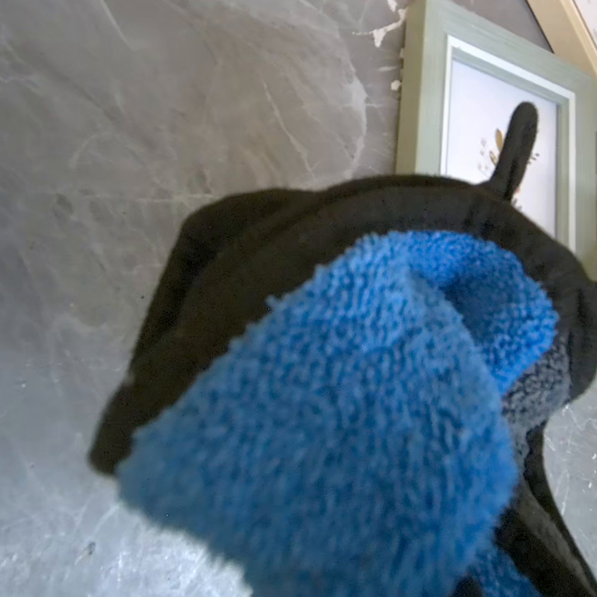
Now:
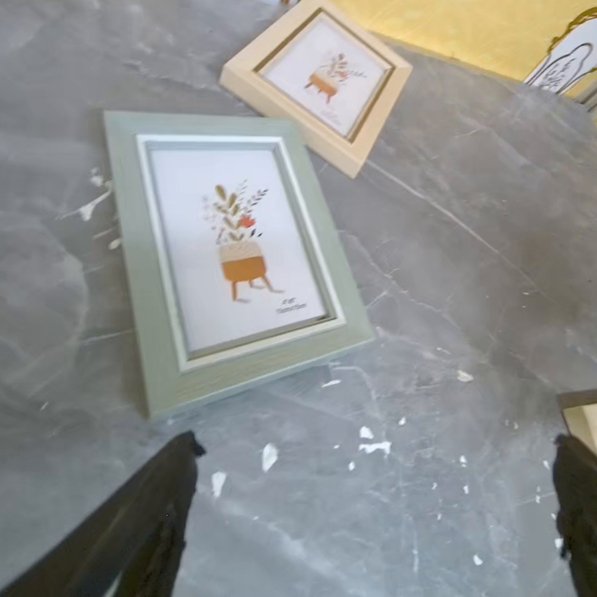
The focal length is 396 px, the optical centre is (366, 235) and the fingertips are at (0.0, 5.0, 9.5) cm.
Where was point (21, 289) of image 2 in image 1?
[316, 100]
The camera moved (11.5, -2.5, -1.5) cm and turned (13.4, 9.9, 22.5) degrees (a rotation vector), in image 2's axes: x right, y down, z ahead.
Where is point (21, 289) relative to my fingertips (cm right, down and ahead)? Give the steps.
Match in image 1: (316, 100)
Lens distortion: small
Without the rotation = (316, 100) rotated by (-13.4, -9.9, -22.5) degrees = (219, 234)
Shift in x = 219 - 21 = 198 px
Pixels from centre = 219 - 366 = -147 px
Depth = (focal length · move right - pixels from centre · move ahead) / shift = (396 · 11.5 - (-147) · (-1.5)) / 198 = (4554 - 220.5) / 198 = 4333.5 / 198 = 21.9 cm
Right of the camera = (x - centre x) · depth / focal length = (21 - 366) · 21.9 / 396 = -19.1 cm
Down from the camera = (y - centre y) · depth / focal length = (289 - 235) · 21.9 / 396 = 3.0 cm
Offset = (right, down, depth) - fingertips = (-19.1, 3.0, 21.9) - (0.0, 5.0, 9.5) = (-19.1, -2.0, 12.4) cm
Would closing now pinch that exact spot? no
